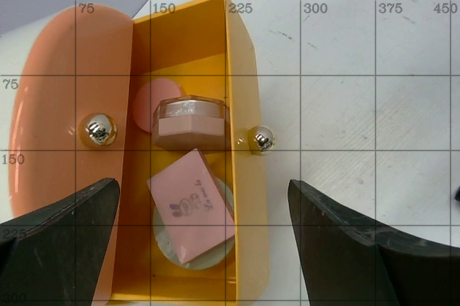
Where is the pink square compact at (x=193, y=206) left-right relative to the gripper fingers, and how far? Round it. Left: 1 centimeter
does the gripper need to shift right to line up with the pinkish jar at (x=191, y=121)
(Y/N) N
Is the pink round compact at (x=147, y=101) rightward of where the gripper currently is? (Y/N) N
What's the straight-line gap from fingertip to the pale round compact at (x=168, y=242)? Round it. 12 centimeters
